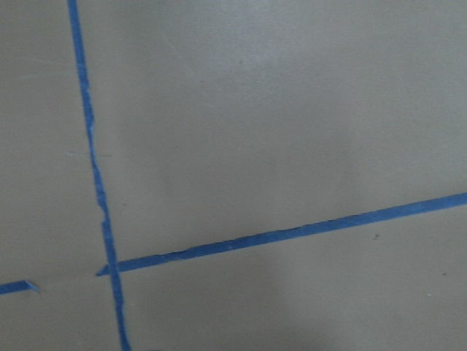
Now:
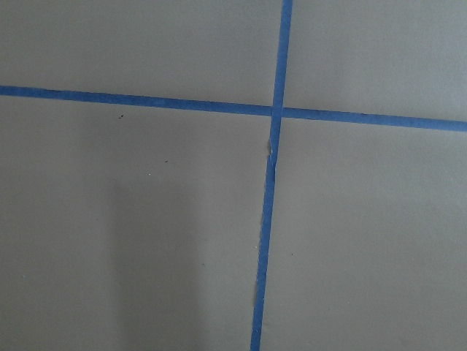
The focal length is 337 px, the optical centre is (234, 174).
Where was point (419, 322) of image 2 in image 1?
out of view
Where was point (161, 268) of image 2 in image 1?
out of view
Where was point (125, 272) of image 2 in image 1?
out of view
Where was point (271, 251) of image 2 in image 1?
out of view
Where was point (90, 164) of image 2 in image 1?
[356, 293]
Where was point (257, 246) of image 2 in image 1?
out of view
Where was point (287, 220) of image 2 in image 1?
out of view
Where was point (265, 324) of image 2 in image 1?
out of view
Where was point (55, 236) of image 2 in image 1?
out of view
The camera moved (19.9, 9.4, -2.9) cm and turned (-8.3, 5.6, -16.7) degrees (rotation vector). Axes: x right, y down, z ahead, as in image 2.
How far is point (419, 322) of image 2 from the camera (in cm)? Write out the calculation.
Match in image 1: out of view, so can't triangulate
Estimated depth: about 36.0 cm
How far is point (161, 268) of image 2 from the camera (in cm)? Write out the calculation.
Match in image 1: out of view, so can't triangulate
Estimated depth: about 35.7 cm
